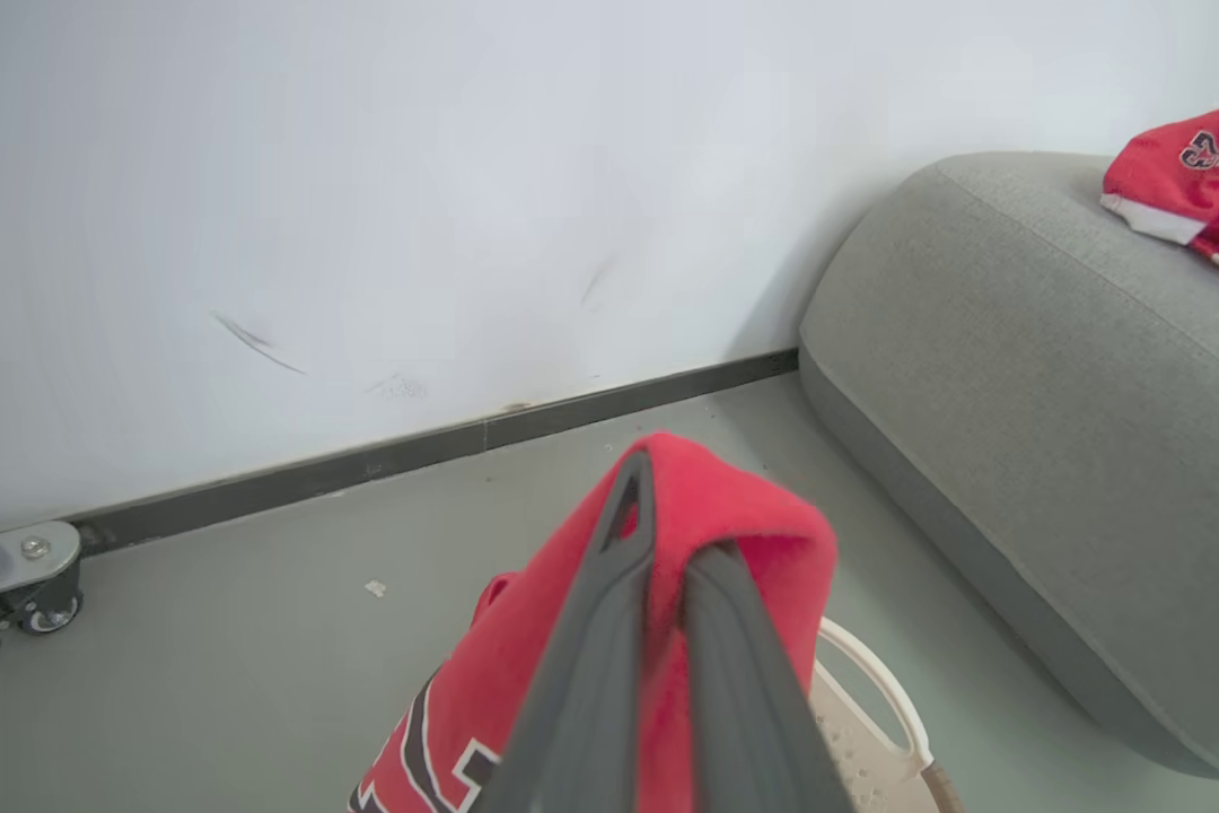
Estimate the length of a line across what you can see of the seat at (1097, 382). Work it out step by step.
Physical size ~ 50.1 cm
Edges: (1097, 157), (1097, 723)
Size in pixels = 723 - 157 = 566 px
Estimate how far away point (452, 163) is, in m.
0.345
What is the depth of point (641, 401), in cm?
62.1
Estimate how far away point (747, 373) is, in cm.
69.4
